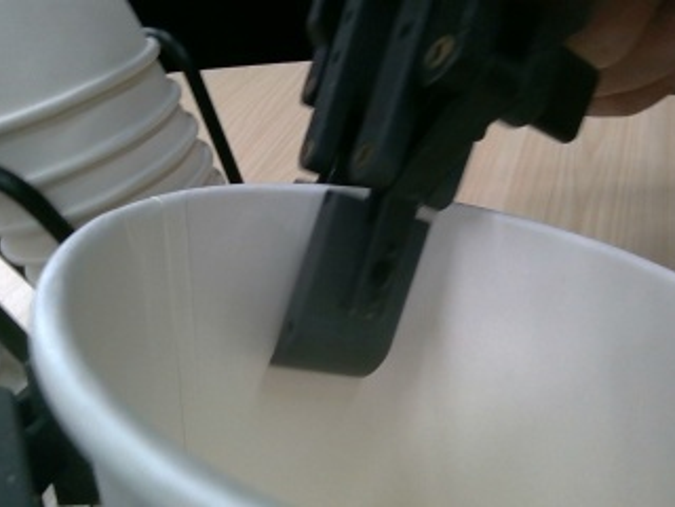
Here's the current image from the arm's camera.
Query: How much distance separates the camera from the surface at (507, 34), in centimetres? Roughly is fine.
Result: 7 centimetres
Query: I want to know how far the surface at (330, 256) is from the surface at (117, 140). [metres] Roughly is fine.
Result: 0.10 metres
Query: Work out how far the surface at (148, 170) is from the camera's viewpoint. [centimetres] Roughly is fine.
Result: 16 centimetres
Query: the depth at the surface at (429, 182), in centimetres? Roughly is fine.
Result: 9 centimetres
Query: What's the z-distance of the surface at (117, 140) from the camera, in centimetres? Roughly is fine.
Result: 15 centimetres
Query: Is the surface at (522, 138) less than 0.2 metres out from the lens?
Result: No
